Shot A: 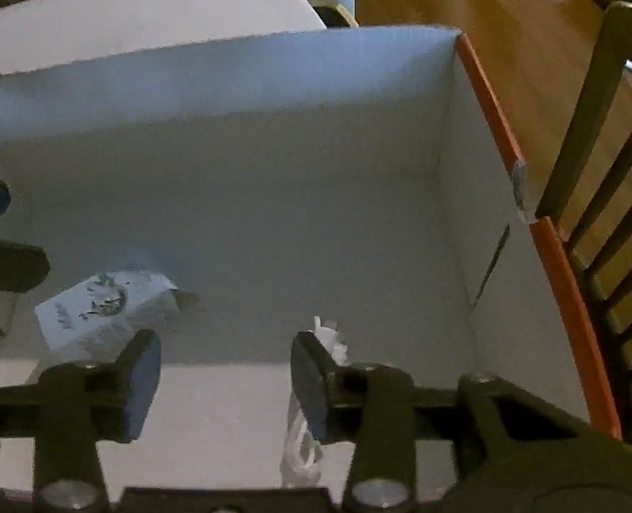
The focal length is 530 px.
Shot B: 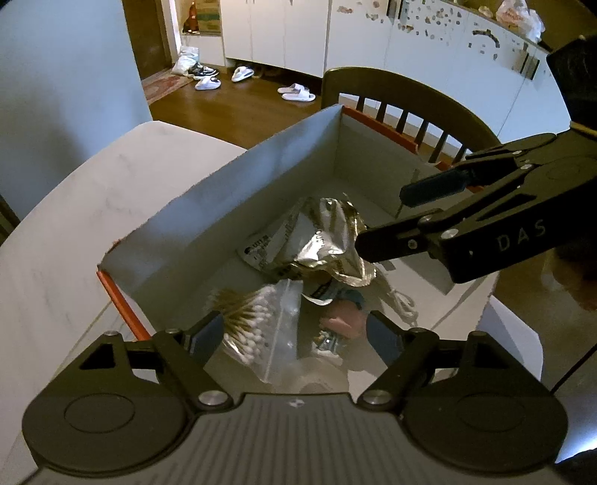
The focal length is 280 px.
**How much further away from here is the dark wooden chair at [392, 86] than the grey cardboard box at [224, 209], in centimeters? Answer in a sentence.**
The camera's distance to the dark wooden chair at [392, 86] is greater than its distance to the grey cardboard box at [224, 209] by 28.3 cm.

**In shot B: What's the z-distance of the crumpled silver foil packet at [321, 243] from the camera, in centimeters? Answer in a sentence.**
Looking through the camera, the crumpled silver foil packet at [321, 243] is about 23.7 cm away.

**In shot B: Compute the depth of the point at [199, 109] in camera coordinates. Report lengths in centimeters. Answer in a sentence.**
The point at [199, 109] has a depth from the camera of 181.6 cm.

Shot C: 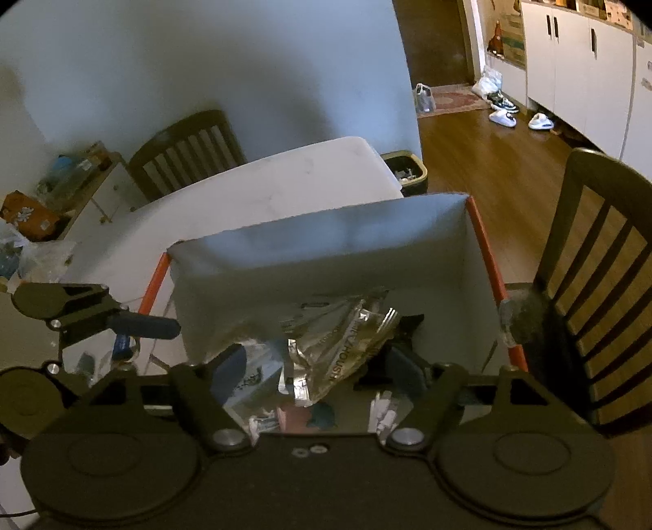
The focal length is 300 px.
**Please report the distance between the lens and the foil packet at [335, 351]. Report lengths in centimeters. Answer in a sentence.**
The range from the camera to the foil packet at [335, 351] is 20.7 cm.

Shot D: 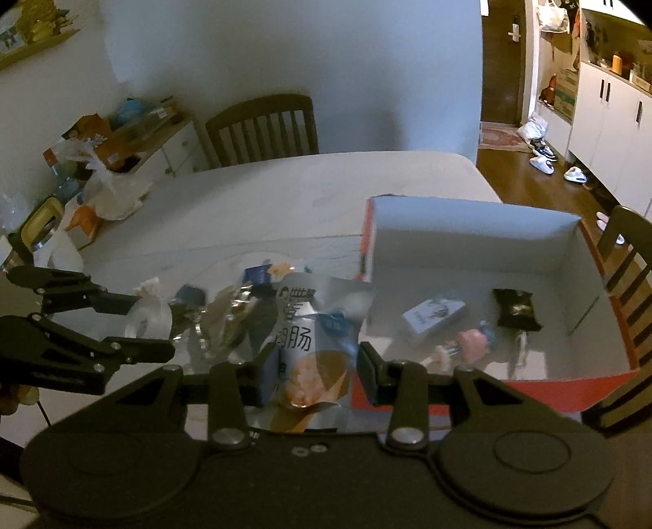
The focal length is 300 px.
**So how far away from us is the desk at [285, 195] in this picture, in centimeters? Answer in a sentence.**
The picture puts the desk at [285, 195] at a depth of 57.5 cm.

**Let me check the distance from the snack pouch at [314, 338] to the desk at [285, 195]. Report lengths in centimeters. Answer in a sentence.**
Measured in 3D, the distance from the snack pouch at [314, 338] to the desk at [285, 195] is 48.2 cm.

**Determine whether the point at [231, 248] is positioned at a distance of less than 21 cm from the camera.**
no

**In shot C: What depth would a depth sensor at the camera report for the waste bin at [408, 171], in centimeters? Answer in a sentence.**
The depth of the waste bin at [408, 171] is 122.1 cm.

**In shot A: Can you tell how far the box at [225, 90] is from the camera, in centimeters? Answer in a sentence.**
The depth of the box at [225, 90] is 27.3 cm.

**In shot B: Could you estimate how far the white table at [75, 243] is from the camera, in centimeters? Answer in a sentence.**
From the lens, the white table at [75, 243] is about 29.7 cm away.

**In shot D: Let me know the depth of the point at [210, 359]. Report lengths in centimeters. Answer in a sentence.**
The estimated depth of the point at [210, 359] from the camera is 33.2 cm.

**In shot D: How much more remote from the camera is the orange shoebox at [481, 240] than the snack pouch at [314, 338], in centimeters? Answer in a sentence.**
The depth gap between the snack pouch at [314, 338] and the farther orange shoebox at [481, 240] is 20.3 cm.

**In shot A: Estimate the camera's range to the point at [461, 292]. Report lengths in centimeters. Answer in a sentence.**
The camera depth at the point at [461, 292] is 28.6 cm.

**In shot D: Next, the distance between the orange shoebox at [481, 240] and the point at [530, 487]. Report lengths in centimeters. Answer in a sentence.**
The actual distance between the orange shoebox at [481, 240] and the point at [530, 487] is close to 35.8 cm.

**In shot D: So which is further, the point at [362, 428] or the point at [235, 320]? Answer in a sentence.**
Looking at the point at [362, 428] and the point at [235, 320], the one further back is the point at [235, 320].

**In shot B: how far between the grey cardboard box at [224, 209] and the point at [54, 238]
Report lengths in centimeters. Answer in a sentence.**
The distance from the grey cardboard box at [224, 209] to the point at [54, 238] is 30.2 cm.

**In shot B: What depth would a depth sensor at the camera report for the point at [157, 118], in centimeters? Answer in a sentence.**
Looking through the camera, the point at [157, 118] is about 176.7 cm away.

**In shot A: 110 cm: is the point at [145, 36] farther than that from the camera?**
no

